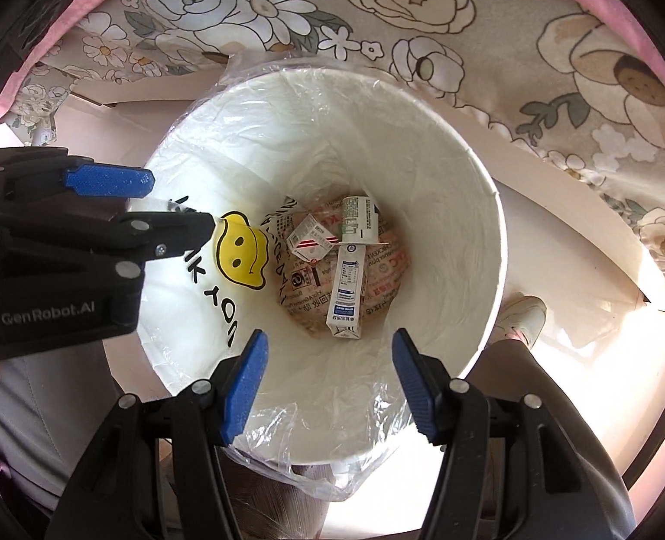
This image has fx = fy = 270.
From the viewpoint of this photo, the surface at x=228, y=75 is 12.4 cm away.
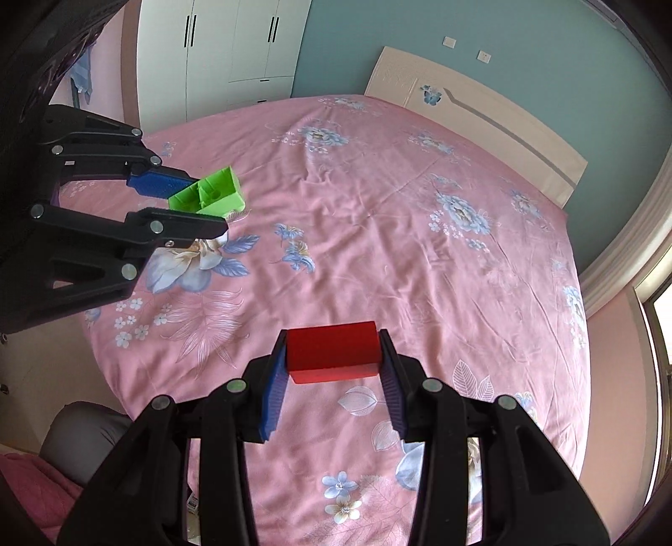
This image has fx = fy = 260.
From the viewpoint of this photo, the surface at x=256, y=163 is 68.8 cm away.
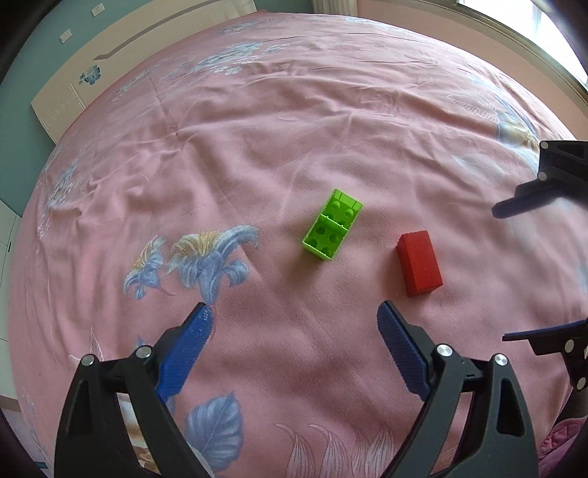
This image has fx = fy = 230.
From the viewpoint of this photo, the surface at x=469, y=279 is 13.2 cm away.
